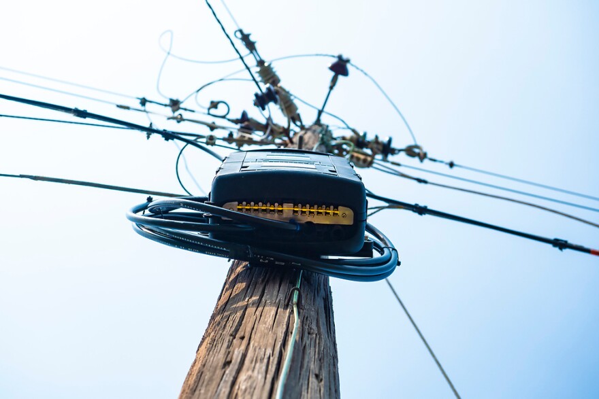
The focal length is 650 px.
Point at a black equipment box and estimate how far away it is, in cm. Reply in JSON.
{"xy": [295, 199], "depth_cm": 108.2}
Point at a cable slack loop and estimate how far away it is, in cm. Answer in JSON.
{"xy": [218, 221], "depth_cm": 110.5}
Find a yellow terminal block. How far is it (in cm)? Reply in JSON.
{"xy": [296, 212], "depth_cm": 108.1}
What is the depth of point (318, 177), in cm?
108.9
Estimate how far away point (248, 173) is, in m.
1.090
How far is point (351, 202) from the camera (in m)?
1.093
